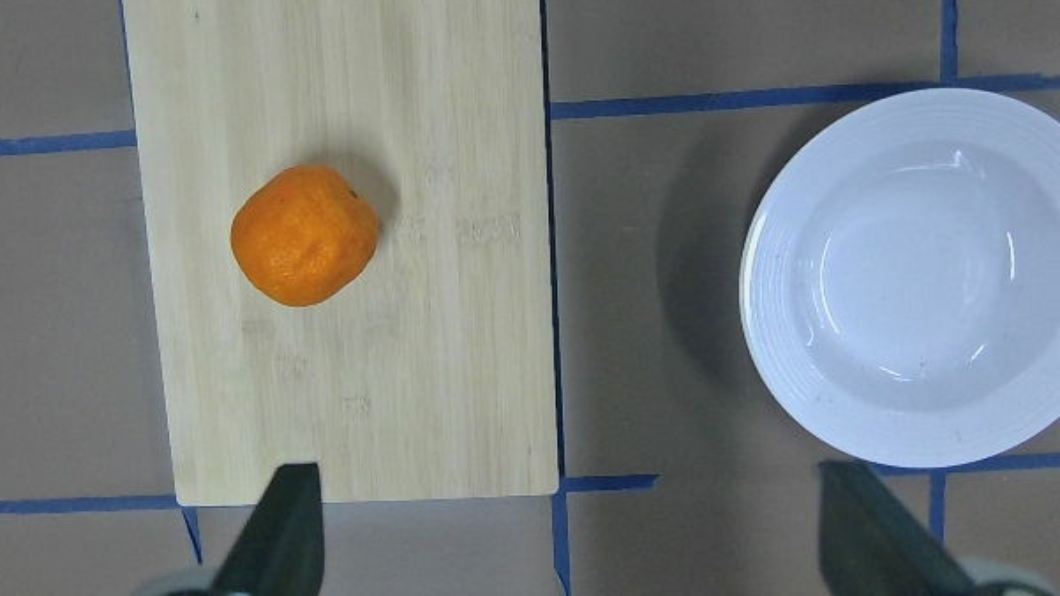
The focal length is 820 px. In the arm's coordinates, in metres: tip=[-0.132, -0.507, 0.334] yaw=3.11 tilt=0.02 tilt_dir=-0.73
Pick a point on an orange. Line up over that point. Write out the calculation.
Orange: pixel (306, 231)
Where the gripper would land: (533, 231)
Error right in the picture ≈ -0.116 m
Error up in the picture ≈ 0.012 m
Picture right, in the arm's axes = (cos(yaw), sin(yaw)) = (cos(3.11), sin(3.11)) = (-1.000, 0.032)
Picture up, in the arm's axes = (-sin(yaw), cos(yaw)) = (-0.032, -1.000)
Move = error right * picture right + error up * picture up = -0.116 * (-1.000, 0.032) + 0.012 * (-0.032, -1.000) = (0.116, -0.016) m
Goal = tip + move = (-0.132, -0.507) + (0.116, -0.016) = (-0.016, -0.523) m
Distance to move = sqrt(0.116^2 + (-0.016)^2) = 0.117 m
Lined up to begin with (within 0.02 m)? 0.117 >= 0.02, so no
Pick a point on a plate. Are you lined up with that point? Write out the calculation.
Plate: pixel (902, 283)
Where the gripper would land: (533, 231)
Error right in the picture ≈ 0.225 m
Error up in the picture ≈ -0.039 m
Picture right, in the arm's axes = (cos(yaw), sin(yaw)) = (cos(3.11), sin(3.11)) = (-1.000, 0.032)
Picture up, in the arm's axes = (-sin(yaw), cos(yaw)) = (-0.032, -1.000)
Move = error right * picture right + error up * picture up = 0.225 * (-1.000, 0.032) + (-0.039) * (-0.032, -1.000) = (-0.224, 0.046) m
Goal = tip + move = (-0.132, -0.507) + (-0.224, 0.046) = (-0.356, -0.461) m
Distance to move = sqrt((-0.224)^2 + 0.046^2) = 0.229 m
Lined up (within 0.02 m)? 0.229 >= 0.02, so no
